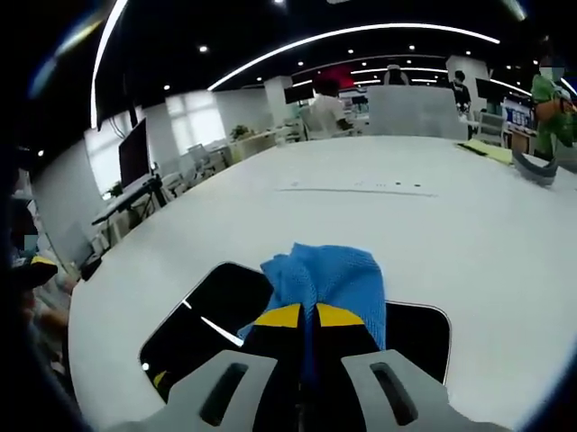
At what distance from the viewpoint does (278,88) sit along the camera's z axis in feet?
15.704

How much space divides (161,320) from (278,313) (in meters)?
0.157

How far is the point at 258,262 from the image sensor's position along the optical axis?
0.199m

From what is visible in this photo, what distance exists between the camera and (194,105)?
3606 millimetres

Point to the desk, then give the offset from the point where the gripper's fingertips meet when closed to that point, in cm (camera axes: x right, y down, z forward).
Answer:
(433, 225), offset (14.1, -5.0, 5.1)

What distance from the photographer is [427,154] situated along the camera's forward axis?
1.317 ft

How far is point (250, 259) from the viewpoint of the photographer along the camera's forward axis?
20.6 centimetres

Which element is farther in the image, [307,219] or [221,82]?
[221,82]

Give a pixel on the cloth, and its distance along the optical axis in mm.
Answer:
(329,274), 123 mm

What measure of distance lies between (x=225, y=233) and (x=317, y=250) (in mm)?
182

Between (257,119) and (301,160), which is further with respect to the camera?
(257,119)

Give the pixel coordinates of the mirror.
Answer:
[206,315]

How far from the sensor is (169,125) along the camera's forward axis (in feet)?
10.631

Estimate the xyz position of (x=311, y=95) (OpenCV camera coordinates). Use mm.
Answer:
(208, -2330, 2965)

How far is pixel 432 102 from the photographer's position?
0.571 metres

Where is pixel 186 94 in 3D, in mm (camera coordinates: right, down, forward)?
(-2900, -3225, 3339)

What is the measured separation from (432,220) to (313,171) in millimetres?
302

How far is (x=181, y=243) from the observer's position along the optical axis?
280 millimetres

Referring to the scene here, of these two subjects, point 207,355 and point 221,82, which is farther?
point 221,82

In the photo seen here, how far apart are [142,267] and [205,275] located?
0.172 meters
